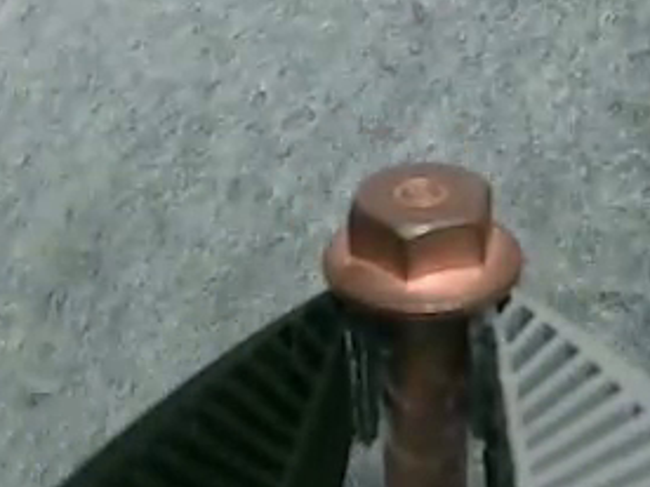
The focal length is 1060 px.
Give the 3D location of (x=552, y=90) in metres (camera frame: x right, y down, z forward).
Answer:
(0.051, -0.034, 0.232)

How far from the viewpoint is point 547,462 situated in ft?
0.305

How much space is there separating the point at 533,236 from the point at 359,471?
0.059 meters

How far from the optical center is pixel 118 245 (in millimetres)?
304

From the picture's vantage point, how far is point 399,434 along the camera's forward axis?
12.7 centimetres

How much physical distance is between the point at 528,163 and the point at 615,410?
133mm

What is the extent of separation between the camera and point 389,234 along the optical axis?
0.111 m

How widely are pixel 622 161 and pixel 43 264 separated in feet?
0.597

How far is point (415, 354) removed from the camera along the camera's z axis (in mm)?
118

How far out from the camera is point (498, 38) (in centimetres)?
25.1

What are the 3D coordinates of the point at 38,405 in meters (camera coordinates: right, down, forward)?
(-0.074, 0.042, 0.292)

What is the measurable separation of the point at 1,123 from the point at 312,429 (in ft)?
1.005

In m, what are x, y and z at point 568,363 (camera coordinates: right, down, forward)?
(0.024, 0.012, 0.106)

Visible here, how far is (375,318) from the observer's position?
0.116 meters

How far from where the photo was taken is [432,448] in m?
0.126

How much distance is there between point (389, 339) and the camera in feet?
0.388

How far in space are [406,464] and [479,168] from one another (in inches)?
4.58
